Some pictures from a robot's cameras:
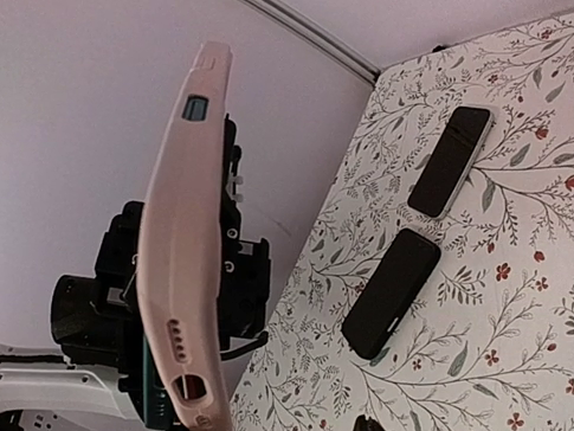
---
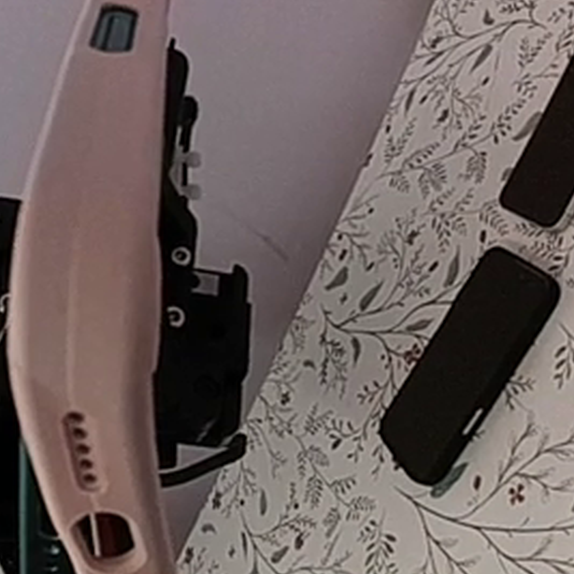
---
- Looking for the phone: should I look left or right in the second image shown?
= right
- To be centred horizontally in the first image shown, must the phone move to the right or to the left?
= left
